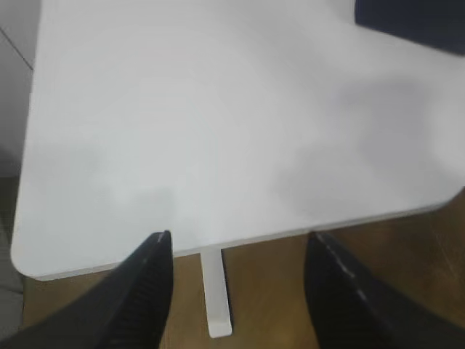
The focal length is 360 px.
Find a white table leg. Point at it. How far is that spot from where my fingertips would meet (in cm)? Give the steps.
Where the fingertips would meet: pixel (239, 256), depth ≈ 12.0 cm
White table leg: pixel (216, 294), depth ≈ 100.1 cm
Forward = object depth - fingertip depth = 100.1 - 12.0 = 88.1 cm
Right of the fingertips ≈ -4.8 cm
Down from the fingertips ≈ 33.7 cm
Distance = sqrt(forward^2 + right^2 + down^2) = sqrt(88.1^2 + (-4.8)^2 + 33.7^2) = 94.4 cm
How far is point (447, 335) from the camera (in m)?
0.064
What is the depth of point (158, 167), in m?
0.357
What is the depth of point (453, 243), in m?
1.103
